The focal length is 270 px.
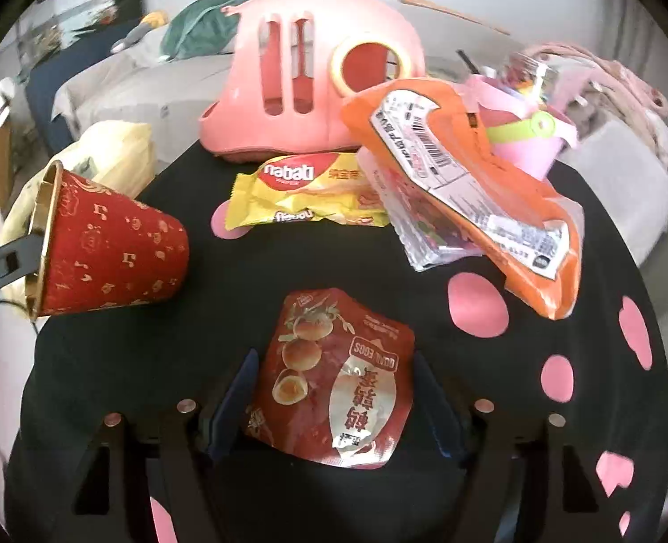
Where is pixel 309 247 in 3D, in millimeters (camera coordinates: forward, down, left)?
(161, -14, 15)

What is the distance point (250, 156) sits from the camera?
207 millimetres

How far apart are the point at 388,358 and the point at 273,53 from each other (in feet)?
1.074

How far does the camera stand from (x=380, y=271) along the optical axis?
0.152m

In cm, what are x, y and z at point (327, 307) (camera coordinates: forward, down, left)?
(11.9, 1.5, 0.3)

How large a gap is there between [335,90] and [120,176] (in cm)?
19.8

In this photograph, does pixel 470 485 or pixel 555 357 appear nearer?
pixel 470 485

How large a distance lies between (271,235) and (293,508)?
0.489 feet

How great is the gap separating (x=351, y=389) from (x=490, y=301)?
9.9cm

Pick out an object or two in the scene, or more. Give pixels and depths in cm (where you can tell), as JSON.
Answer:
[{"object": "table", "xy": [203, 342], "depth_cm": 12.4}, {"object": "yellow wafer wrapper", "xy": [310, 191], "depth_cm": 17.8}, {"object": "orange packet", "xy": [470, 191]}, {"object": "red quail-egg packet", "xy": [336, 378], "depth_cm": 10.0}]

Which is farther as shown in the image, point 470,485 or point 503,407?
point 503,407

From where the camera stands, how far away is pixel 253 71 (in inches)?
5.77

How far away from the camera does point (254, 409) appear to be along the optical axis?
3.85 inches

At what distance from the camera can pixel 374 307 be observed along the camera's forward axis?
0.454 feet

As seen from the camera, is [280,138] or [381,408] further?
[280,138]

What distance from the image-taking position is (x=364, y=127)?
4.29 inches

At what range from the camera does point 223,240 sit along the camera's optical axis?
0.165m

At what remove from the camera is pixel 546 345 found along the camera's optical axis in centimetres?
12.2
